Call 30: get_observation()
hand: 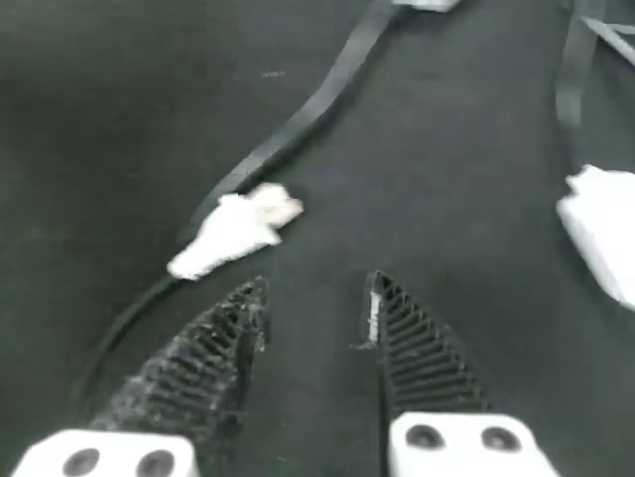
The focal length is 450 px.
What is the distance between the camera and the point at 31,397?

0.183 m

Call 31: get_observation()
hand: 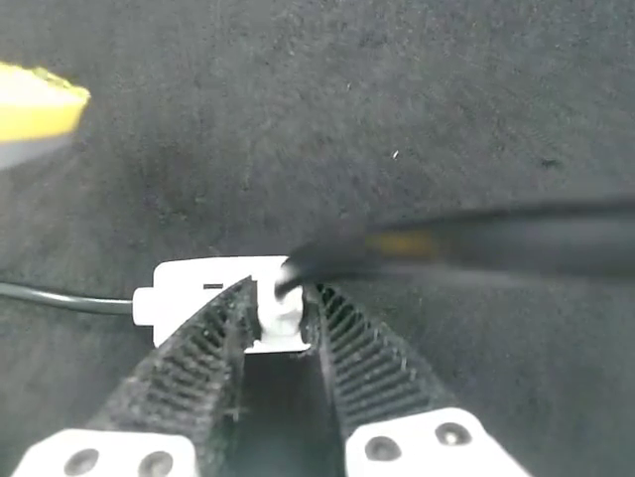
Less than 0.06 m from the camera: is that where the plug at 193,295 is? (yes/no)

no

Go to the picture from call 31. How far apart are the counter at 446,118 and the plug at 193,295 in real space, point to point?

0.109 m

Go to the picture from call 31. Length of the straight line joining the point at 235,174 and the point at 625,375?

0.152 m

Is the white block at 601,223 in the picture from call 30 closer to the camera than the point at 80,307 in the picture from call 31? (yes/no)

no

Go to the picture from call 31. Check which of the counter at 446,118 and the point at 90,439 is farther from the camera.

the counter at 446,118

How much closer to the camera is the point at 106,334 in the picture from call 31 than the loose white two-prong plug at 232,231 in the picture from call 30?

0.023 m

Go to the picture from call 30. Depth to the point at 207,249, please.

0.175 m

